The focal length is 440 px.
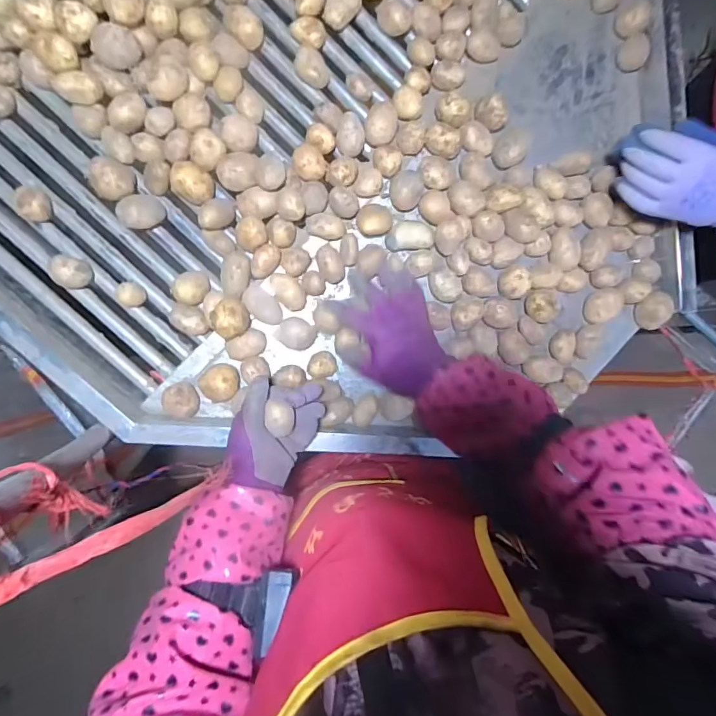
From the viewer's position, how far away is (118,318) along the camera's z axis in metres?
0.582

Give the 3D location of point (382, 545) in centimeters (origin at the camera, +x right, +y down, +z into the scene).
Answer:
(1.8, 13.2, 32.0)

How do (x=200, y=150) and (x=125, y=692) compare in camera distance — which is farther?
(x=200, y=150)

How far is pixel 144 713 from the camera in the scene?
1.113 feet

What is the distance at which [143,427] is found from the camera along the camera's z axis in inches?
21.05

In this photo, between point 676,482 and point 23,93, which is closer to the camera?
point 676,482

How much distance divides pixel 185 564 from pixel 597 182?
2.308 ft

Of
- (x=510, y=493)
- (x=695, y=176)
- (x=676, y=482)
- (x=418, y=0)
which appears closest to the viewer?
(x=676, y=482)

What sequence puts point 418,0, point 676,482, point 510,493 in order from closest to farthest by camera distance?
point 676,482, point 510,493, point 418,0

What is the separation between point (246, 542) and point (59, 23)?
2.010 feet

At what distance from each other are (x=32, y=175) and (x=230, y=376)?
365 mm

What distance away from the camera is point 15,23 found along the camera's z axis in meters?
0.492

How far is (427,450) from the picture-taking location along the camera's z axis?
589 mm

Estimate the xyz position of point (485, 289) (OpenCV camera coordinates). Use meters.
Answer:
(0.177, -0.096, 0.610)

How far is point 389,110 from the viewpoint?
0.568 m

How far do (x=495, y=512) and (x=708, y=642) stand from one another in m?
0.209

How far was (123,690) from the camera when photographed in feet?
1.188

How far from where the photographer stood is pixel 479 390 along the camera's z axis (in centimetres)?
44.8

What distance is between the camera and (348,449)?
57.0 cm

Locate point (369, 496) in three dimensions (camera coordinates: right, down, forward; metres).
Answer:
(0.012, 0.138, 0.455)

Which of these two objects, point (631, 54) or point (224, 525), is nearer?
point (224, 525)

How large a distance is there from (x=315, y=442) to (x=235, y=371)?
138mm

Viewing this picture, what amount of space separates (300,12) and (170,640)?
0.710 metres
